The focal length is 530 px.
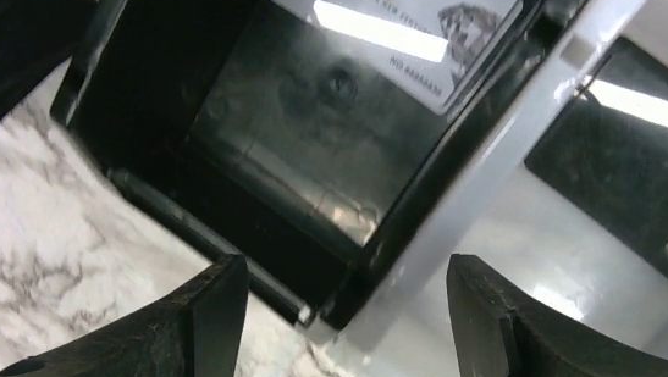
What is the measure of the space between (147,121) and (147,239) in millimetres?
81

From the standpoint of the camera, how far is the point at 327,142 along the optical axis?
0.237m

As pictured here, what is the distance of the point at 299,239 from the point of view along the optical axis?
0.237 m

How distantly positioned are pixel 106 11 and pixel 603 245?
0.202m

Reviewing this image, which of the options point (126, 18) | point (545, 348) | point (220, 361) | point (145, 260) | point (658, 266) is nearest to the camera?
point (545, 348)

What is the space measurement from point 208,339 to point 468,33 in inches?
6.28

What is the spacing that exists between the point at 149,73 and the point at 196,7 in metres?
0.029

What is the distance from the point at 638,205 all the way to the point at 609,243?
0.79 inches

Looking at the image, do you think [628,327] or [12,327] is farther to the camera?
[12,327]

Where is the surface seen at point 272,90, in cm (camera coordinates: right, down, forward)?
(-2.7, -4.3, 23.9)

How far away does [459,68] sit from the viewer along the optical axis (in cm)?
21.5

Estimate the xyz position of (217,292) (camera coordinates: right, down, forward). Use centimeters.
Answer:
(-2.5, 2.3, 11.8)

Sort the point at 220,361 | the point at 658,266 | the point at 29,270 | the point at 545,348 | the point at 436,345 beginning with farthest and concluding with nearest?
1. the point at 29,270
2. the point at 436,345
3. the point at 658,266
4. the point at 220,361
5. the point at 545,348

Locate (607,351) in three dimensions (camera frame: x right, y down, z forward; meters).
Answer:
(0.041, 0.025, 0.076)

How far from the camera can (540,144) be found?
0.207 m

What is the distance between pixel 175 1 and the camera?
18.6 cm

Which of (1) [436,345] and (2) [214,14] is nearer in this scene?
(2) [214,14]

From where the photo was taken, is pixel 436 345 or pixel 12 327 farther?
pixel 12 327

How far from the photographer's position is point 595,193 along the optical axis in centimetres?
20.4

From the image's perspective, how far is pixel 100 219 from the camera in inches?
11.02

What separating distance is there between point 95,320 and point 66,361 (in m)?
0.238

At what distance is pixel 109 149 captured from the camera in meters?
0.204

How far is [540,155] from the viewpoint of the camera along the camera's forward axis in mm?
208
